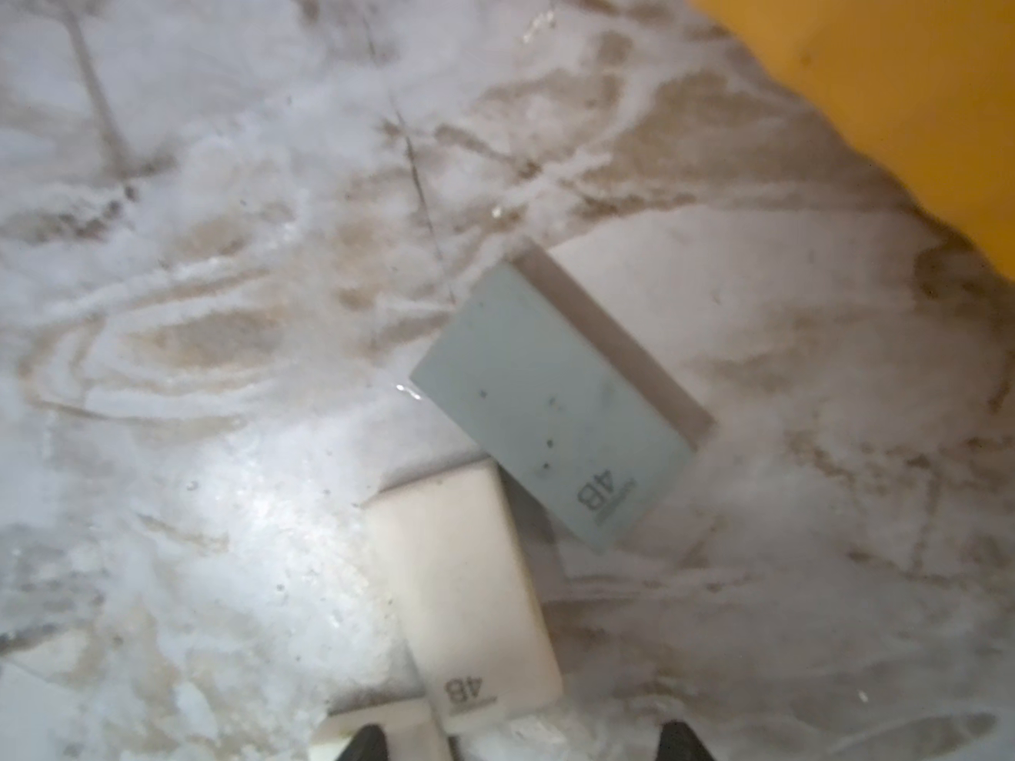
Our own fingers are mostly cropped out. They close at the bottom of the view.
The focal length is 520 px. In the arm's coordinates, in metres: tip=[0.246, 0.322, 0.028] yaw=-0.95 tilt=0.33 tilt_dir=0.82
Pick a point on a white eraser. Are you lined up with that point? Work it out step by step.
White eraser: at (440, 525)
Where the gripper would land: (532, 716)
Gap right in the image ≈ -0.016 m
Gap up in the image ≈ 0.040 m
Image right, in the arm's axes = (cos(yaw), sin(yaw)) = (cos(-0.95), sin(-0.95)) = (0.582, -0.813)
Image up, in the arm's axes = (-sin(yaw), cos(yaw)) = (0.813, 0.582)
Move = gap right × image right + gap up × image up = -0.016 × (0.582, -0.813) + 0.040 × (0.813, 0.582) = (0.023, 0.036) m
Target = tip + move = (0.246, 0.322) + (0.023, 0.036) = (0.269, 0.358) m
Distance to move = √(0.023² + 0.036²) = 0.043 m
Lined up (within 0.02 m)? 0.043 ≥ 0.02, so no
